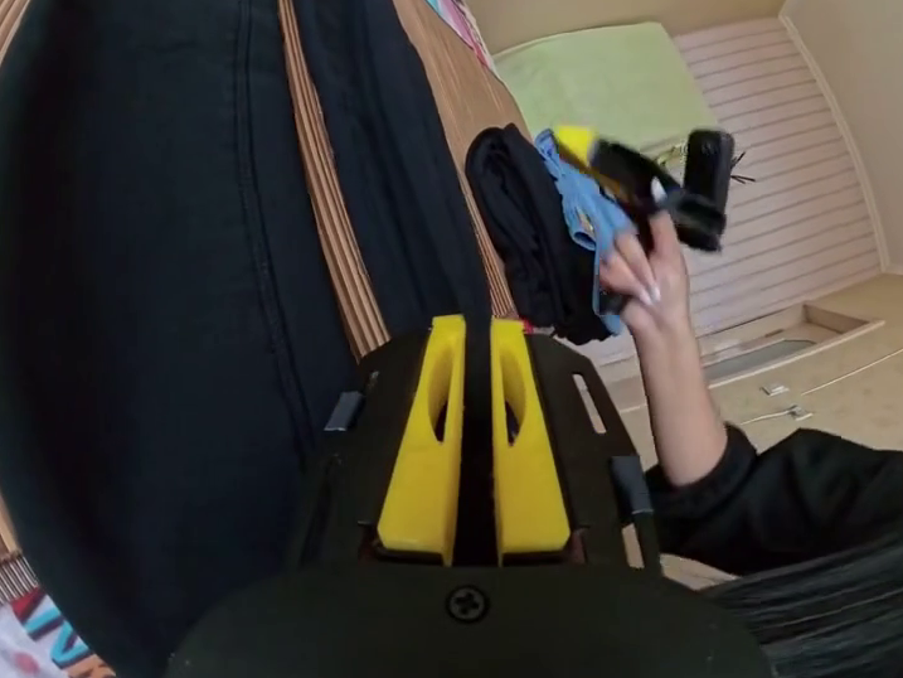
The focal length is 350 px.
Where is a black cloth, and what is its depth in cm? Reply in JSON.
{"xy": [548, 275], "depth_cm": 55.1}
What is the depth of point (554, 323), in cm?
59.1
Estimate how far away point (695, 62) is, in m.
2.093
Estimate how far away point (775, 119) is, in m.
2.020
